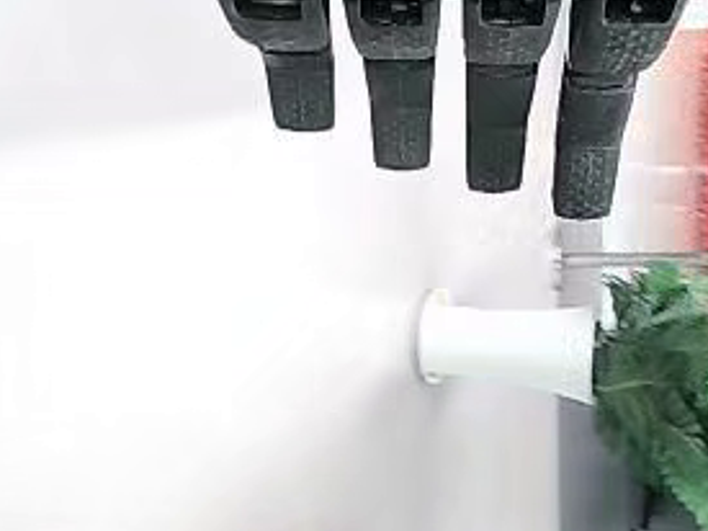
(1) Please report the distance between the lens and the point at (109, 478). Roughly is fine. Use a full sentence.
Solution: Looking through the camera, the point at (109, 478) is about 104 centimetres away.
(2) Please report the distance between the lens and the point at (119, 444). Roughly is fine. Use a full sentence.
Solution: Looking through the camera, the point at (119, 444) is about 105 centimetres away.
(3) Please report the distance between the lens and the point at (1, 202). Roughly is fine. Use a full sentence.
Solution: Looking through the camera, the point at (1, 202) is about 87 centimetres away.
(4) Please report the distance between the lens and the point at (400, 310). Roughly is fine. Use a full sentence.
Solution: Looking through the camera, the point at (400, 310) is about 183 centimetres away.
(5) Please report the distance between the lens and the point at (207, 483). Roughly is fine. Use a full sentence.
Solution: Looking through the camera, the point at (207, 483) is about 123 centimetres away.
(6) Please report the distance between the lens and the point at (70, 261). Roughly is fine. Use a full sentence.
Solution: Looking through the camera, the point at (70, 261) is about 96 centimetres away.
